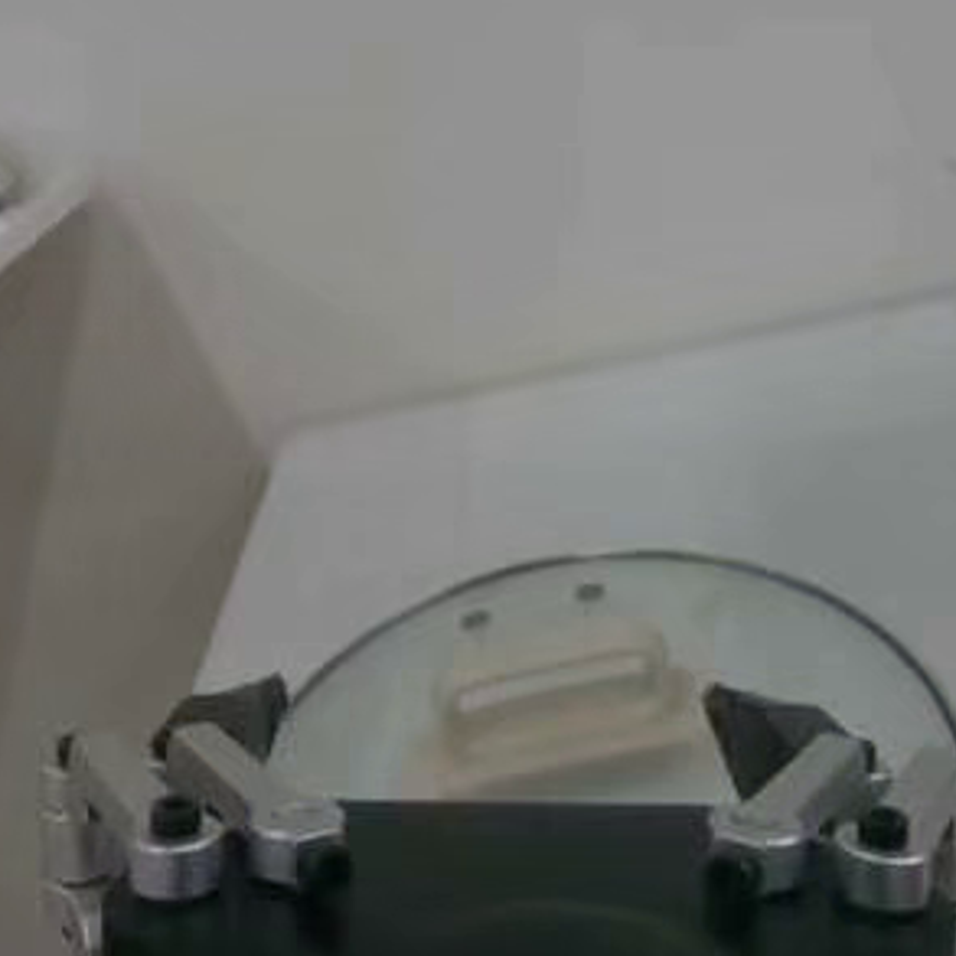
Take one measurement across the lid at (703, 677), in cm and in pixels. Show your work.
Physical span ≈ 25.8 cm
Edges: (314, 677), (928, 677)
Span in pixels = 928 - 314 = 614 px
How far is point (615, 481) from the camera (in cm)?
59.0
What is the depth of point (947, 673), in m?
0.41
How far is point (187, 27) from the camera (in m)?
0.63
